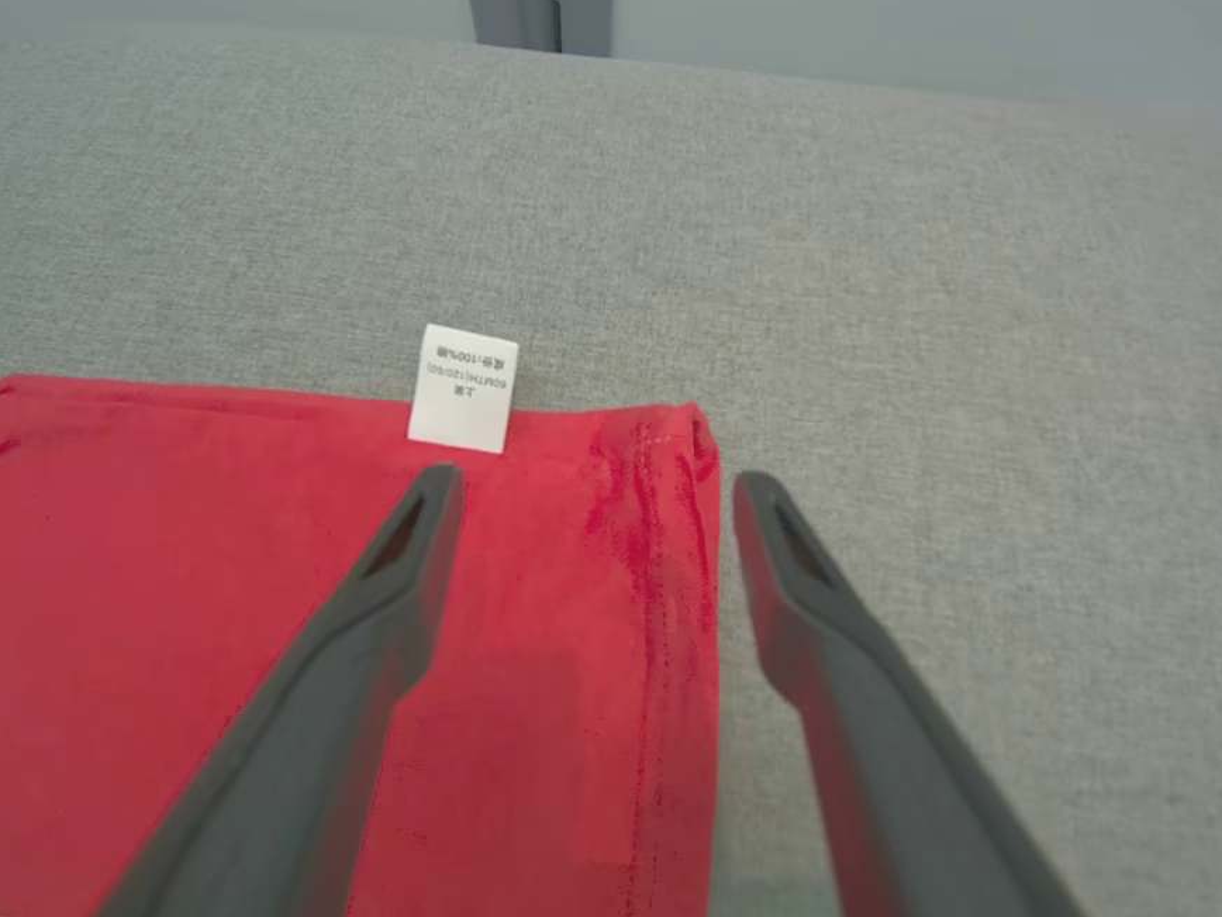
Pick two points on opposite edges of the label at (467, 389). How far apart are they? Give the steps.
Real size ≈ 2.6 cm
Edge pixels: (416, 381), (512, 396)
Size in pixels = √((512 - 416)² + (396 - 381)²) = 97 px
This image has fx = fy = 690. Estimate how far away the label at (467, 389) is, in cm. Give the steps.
Depth = focal length · real size / size in pixels = 690 · 2.6 / 97 = 18.5 cm
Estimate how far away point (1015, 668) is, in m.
0.17
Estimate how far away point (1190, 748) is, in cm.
16.4
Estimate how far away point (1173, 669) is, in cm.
17.2
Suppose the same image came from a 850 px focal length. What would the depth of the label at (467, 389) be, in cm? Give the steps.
Depth = focal length · real size / size in pixels = 850 · 2.6 / 97 = 22.8 cm
